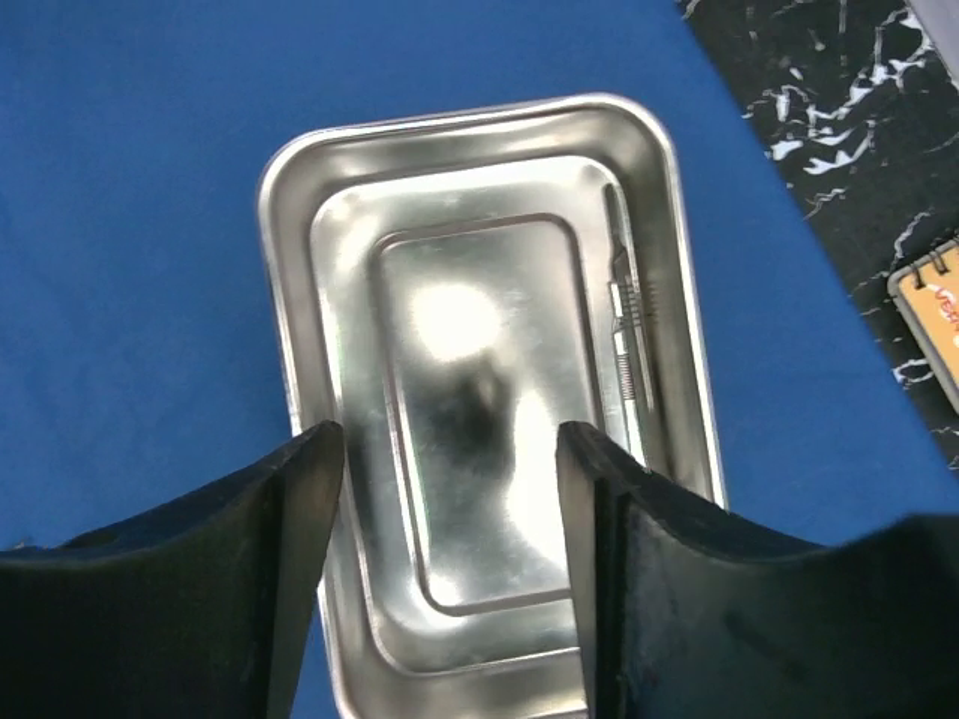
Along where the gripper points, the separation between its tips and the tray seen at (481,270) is 12.0 centimeters.
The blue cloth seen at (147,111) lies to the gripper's left.
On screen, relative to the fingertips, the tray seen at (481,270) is higher.
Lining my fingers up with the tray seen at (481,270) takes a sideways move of 1.1 centimeters right.
